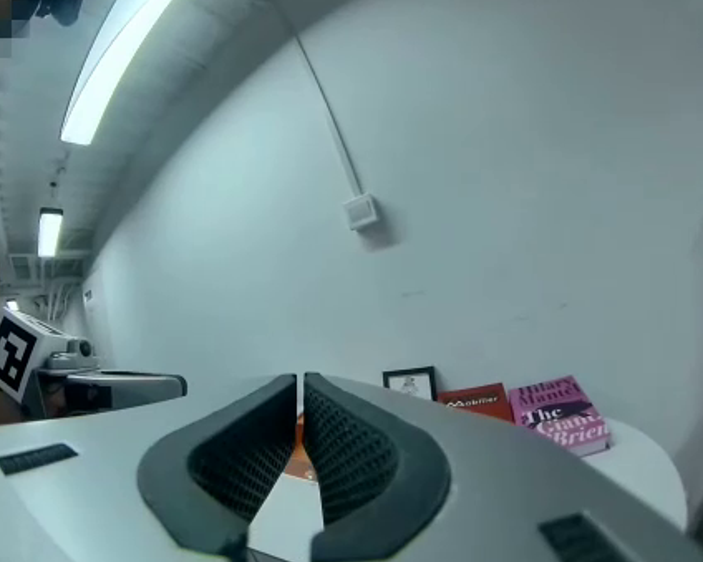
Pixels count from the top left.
What's the range from the camera to the spot at 380,428? Measure in centimetres.
That's 6.9 centimetres.

Give me the depth of the spot at 83,329. Measure in centimetres.
Maybe 254.4 centimetres.

Taking the spot at 436,37 as the reference, how far behind it is the spot at 90,325 in depth? Measure in centimetres.
Something like 174.6 centimetres.

Estimate, in the real 3D scene, the distance from the spot at 113,342 to the spot at 83,329. Measure in centimetres.
~170.2 centimetres

Depth to the spot at 159,50, please. Measure in centimetres.
It's roughly 75.9 centimetres from the lens.

Which is the more distant of the spot at 113,342 and the spot at 226,226?
The spot at 113,342 is further away.

